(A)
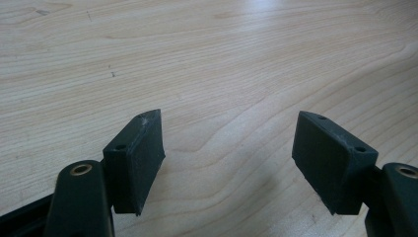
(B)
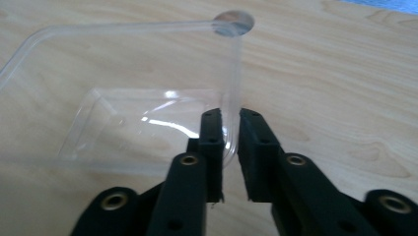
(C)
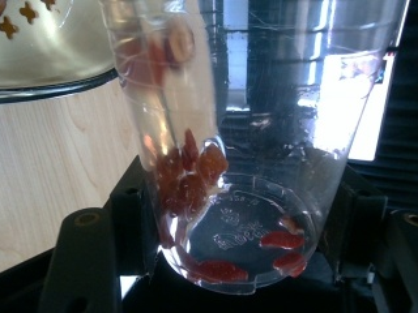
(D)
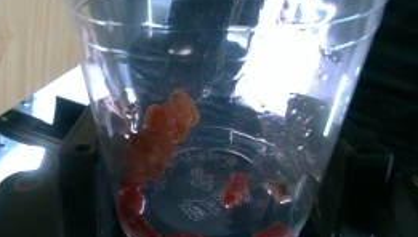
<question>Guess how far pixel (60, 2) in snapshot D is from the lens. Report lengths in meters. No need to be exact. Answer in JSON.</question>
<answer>{"estimate_m": 0.37}</answer>
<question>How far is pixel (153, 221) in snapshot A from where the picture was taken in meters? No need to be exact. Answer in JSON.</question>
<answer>{"estimate_m": 0.10}</answer>
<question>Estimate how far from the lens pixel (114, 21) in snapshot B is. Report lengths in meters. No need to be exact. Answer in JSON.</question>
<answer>{"estimate_m": 0.28}</answer>
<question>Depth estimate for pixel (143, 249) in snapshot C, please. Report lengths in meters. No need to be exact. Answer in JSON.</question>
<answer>{"estimate_m": 0.08}</answer>
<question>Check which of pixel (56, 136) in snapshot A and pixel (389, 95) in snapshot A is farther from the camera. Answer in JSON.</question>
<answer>{"estimate": "pixel (389, 95) in snapshot A"}</answer>
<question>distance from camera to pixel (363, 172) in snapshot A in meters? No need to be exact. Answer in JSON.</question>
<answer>{"estimate_m": 0.07}</answer>
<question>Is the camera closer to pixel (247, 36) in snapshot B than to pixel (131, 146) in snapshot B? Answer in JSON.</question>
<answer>{"estimate": false}</answer>
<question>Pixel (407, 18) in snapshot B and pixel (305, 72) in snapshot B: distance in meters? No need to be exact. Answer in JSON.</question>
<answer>{"estimate_m": 0.13}</answer>
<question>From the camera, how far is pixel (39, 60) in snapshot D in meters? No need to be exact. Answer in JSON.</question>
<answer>{"estimate_m": 0.37}</answer>
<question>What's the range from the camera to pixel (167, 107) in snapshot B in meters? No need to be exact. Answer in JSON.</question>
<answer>{"estimate_m": 0.20}</answer>
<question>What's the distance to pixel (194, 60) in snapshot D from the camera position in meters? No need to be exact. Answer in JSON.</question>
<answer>{"estimate_m": 0.06}</answer>
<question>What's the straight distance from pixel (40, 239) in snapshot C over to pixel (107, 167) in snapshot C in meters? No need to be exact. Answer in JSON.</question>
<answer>{"estimate_m": 0.10}</answer>
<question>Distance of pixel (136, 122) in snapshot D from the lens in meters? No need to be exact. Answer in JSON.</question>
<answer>{"estimate_m": 0.07}</answer>
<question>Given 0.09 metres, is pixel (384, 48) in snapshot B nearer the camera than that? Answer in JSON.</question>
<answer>{"estimate": false}</answer>
